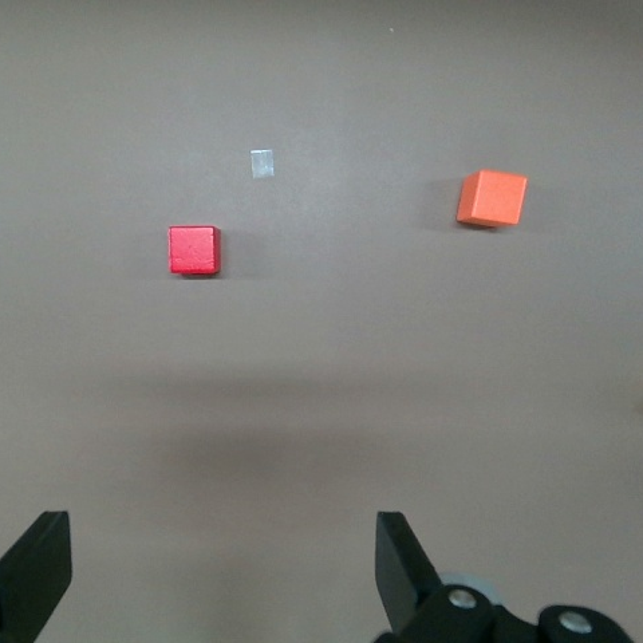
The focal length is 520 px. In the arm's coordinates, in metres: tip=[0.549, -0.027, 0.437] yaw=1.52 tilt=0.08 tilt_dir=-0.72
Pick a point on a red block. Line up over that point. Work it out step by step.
Red block: at (194, 244)
Where the gripper would land: (268, 323)
Error right in the image ~ -0.074 m
Error up in the image ~ 0.091 m
Image right, in the arm's axes = (cos(yaw), sin(yaw)) = (cos(1.52), sin(1.52)) = (0.051, 0.999)
Image up, in the arm's axes = (-sin(yaw), cos(yaw)) = (-0.999, 0.051)
Move = error right * image right + error up * image up = -0.074 * (0.051, 0.999) + 0.091 * (-0.999, 0.051) = (-0.095, -0.069) m
Target = tip + move = (0.549, -0.027) + (-0.095, -0.069) = (0.454, -0.096) m
Length of the move = sqrt((-0.095)**2 + (-0.069)**2) = 0.117 m
Lined up before the move (within 0.02 m)? 0.117 >= 0.02, so no
